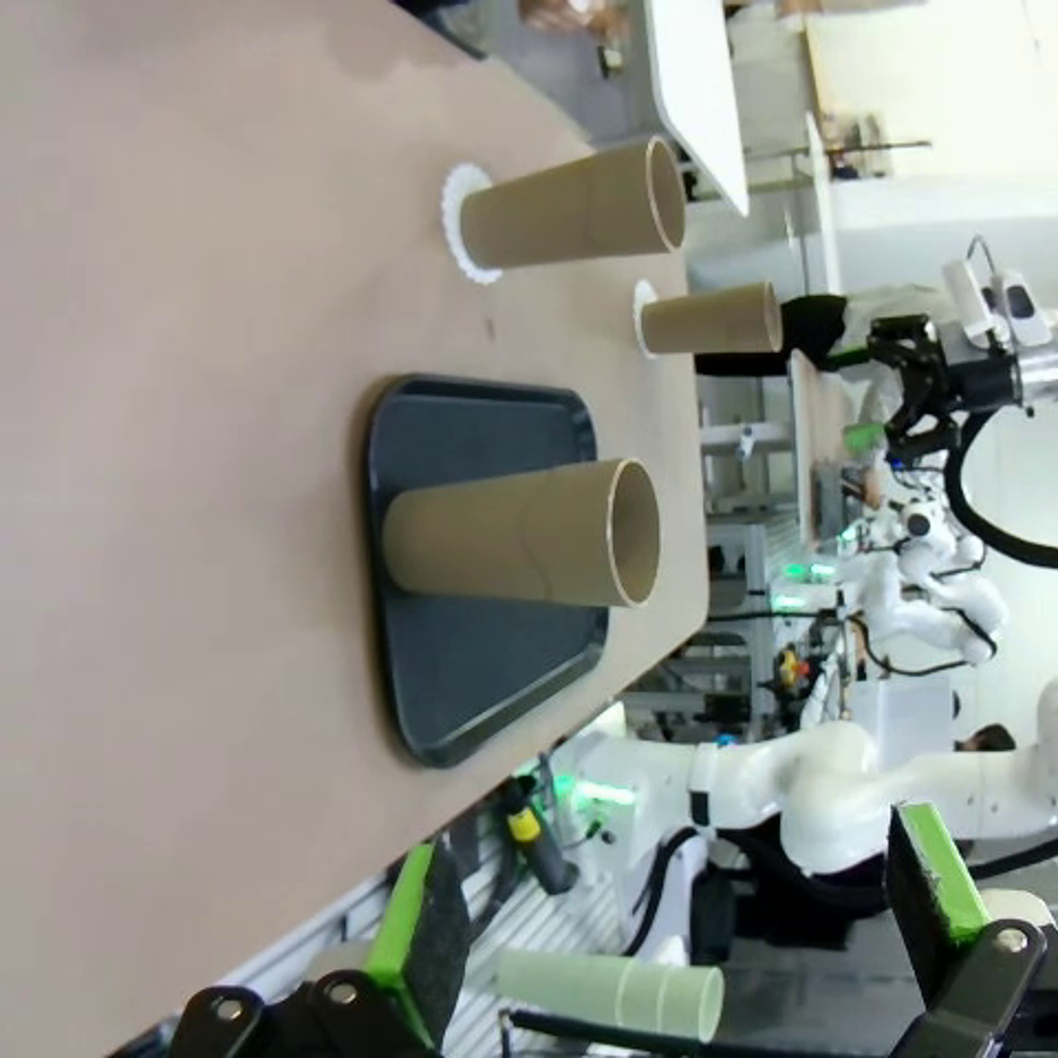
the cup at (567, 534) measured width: 7.1 cm
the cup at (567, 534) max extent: 17.2 cm
